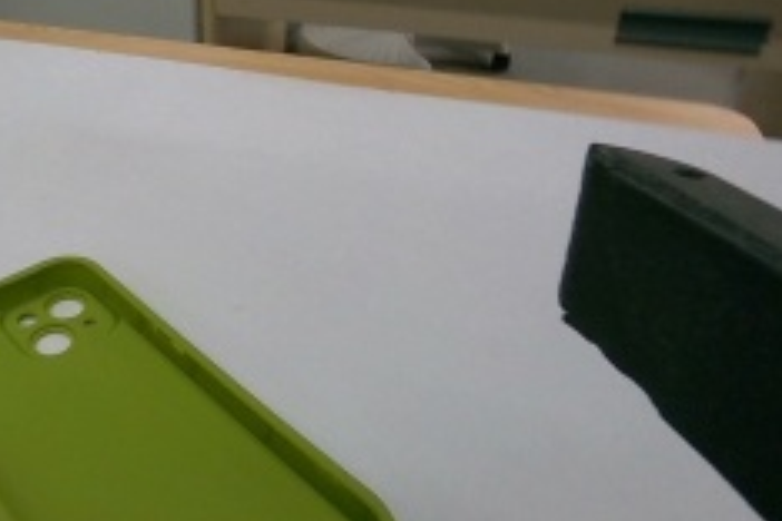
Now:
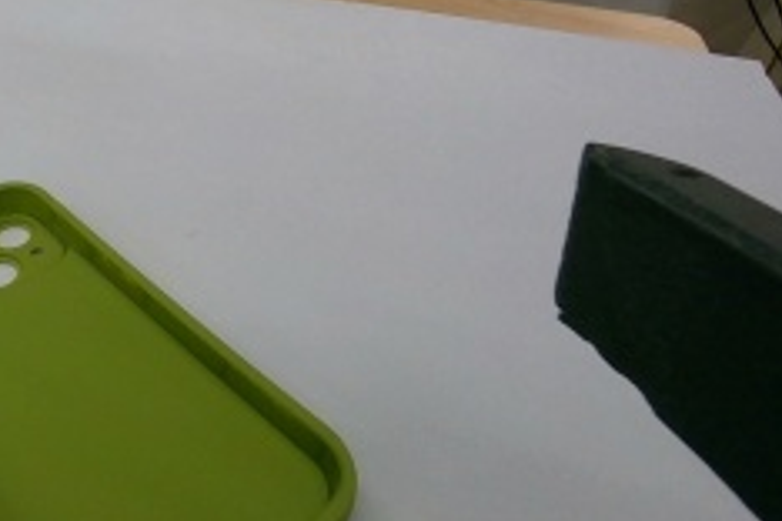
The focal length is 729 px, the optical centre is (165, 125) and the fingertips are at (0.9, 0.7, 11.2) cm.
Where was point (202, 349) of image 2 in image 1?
[247, 414]
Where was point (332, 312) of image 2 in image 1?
[376, 383]
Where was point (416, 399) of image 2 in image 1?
[460, 468]
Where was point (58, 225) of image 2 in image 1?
[110, 297]
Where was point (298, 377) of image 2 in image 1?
[341, 444]
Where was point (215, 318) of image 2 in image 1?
[260, 387]
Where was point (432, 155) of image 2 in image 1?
[477, 236]
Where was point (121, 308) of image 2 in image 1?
[169, 375]
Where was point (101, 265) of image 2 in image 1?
[151, 335]
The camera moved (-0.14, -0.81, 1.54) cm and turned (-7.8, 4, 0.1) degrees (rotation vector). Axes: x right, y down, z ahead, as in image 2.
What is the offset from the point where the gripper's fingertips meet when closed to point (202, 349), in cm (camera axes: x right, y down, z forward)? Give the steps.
In image 1: (247, 414)
Lens distortion: small
Corrected for the turn = (247, 414) rotated by (7.8, -4, -0.1) degrees = (194, 303)
Parallax in y = 303 - 349 = -46 px
Pixels from centre = 303 - 125 = 178 px
Depth = (focal length * move down - pixels from centre * move ahead) / parallax = (729 * (-0.81) - 178 * 1.54) / (-46) = (-590.49 - 274.12) / (-46) = -864.61 / (-46) = 18.8 cm
Right of the camera = (x - centre x) * depth / focal length = (202 - 165) * 18.8 / 729 = 1.0 cm
Down from the camera = (y - centre y) * depth / focal length = (349 - 125) * 18.8 / 729 = 5.8 cm
Offset = (right, down, depth) - fingertips = (1.0, 5.8, 18.8) - (0.9, 0.7, 11.2) = (0.1, 5.1, 7.6) cm
Between the fingers? no
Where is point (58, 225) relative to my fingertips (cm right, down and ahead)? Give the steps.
In image 1: (110, 297)
Lens distortion: small
Corrected for the turn = (110, 297) rotated by (7.8, -4, -0.1) degrees = (60, 196)
Parallax in y = 196 - 225 = -29 px
Pixels from centre = 196 - 125 = 71 px
Depth = (focal length * move down - pixels from centre * move ahead) / parallax = (729 * (-0.81) - 71 * 1.54) / (-29) = (-590.49 - 109.34) / (-29) = -699.83 / (-29) = 24.1 cm
Right of the camera = (x - centre x) * depth / focal length = (58 - 165) * 24.1 / 729 = -3.5 cm
Down from the camera = (y - centre y) * depth / focal length = (225 - 125) * 24.1 / 729 = 3.3 cm
Offset = (right, down, depth) - fingertips = (-3.5, 3.3, 24.1) - (0.9, 0.7, 11.2) = (-4.4, 2.6, 12.9) cm
Between the fingers? no
